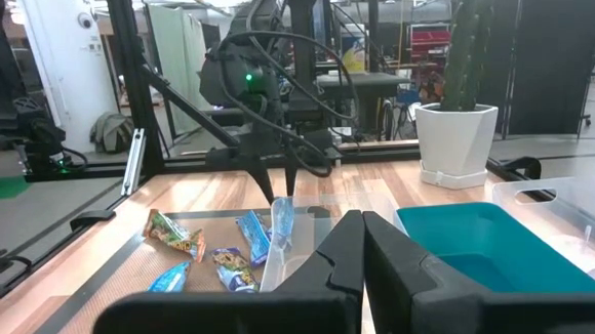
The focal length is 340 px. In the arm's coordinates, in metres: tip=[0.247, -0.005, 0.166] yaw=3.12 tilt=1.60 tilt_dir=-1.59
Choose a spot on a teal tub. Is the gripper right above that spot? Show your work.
Teal tub: at (468, 232)
Where the gripper would land: below the image
Error right in the image ≈ 0.160 m
Error up in the image ≈ 0.262 m
Image right, in the arm's axes = (cos(yaw), sin(yaw)) = (cos(3.12), sin(3.12)) = (-1.000, 0.022)
Image up, in the arm's axes = (-sin(yaw), cos(yaw)) = (-0.022, -1.000)
Move = error right * image right + error up * image up = 0.160 * (-1.000, 0.022) + 0.262 * (-0.022, -1.000) = (-0.166, -0.258) m
Target = tip + move = (0.247, -0.005) + (-0.166, -0.258) = (0.081, -0.263) m
Length of the move = sqrt((-0.166)^2 + (-0.258)^2) = 0.307 m
Lined up (within 0.02 m)? 0.307 >= 0.02, so no
